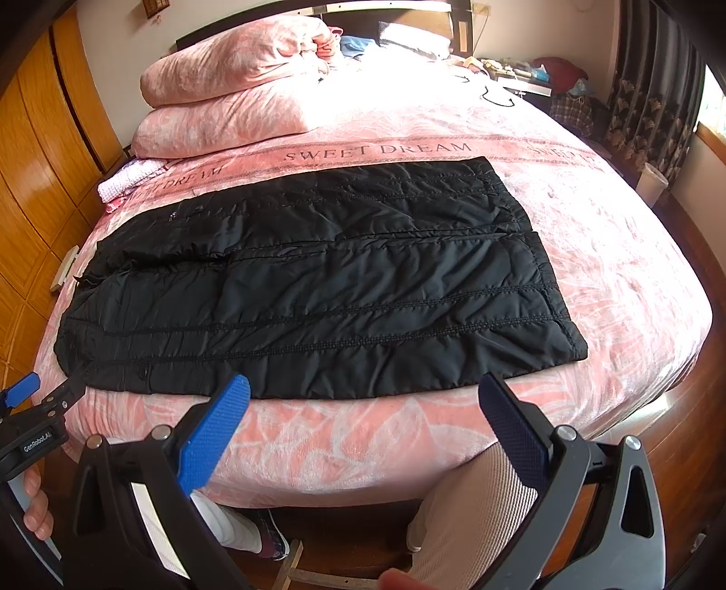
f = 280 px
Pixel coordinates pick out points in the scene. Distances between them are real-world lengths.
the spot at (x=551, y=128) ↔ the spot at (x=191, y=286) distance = 1.05 m.
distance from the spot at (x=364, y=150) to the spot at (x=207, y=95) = 0.51 m.
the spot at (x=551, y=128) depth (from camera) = 0.63 m.
